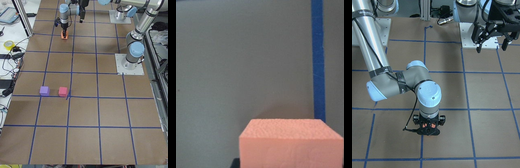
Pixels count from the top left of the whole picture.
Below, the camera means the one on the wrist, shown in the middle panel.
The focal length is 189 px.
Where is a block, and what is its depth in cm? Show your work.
Position in the image: (291, 156)
Edge pixels: (239, 156), (343, 156)
Span in the image = 343 - 239 = 104 px
Real span ≈ 5.9 cm
Distance from the camera = focal length * real span / span in the image = 189 * 5.9 / 104 = 10.7 cm
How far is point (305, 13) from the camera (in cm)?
15.7
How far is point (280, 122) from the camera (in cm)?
15.1
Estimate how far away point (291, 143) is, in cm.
10.6
